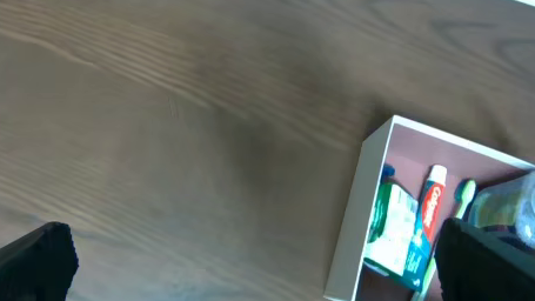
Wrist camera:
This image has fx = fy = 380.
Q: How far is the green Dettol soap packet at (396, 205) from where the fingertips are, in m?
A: Roughly 0.361 meters.
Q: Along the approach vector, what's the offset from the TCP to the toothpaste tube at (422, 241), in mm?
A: The toothpaste tube at (422, 241) is 241 millimeters ahead.
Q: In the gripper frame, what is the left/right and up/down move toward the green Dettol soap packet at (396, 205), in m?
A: It's 0.162 meters right and 0.204 meters down.
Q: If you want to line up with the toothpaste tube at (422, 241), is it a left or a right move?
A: From what I can see, right.
